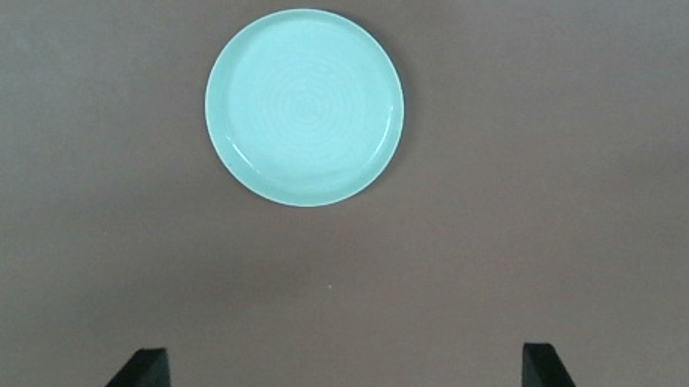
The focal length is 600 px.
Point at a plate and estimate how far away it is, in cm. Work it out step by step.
Position in the image: (305, 93)
Edge pixels: (205, 107), (403, 107)
Apparent size = 403 − 205 = 198 px
Physical size ≈ 18.6 cm
Distance from the camera = focal length × physical size / apparent size = 600 × 18.6 / 198 = 56.4 cm
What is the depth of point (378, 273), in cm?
59.5
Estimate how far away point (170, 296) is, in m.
0.599
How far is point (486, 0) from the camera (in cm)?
55.6
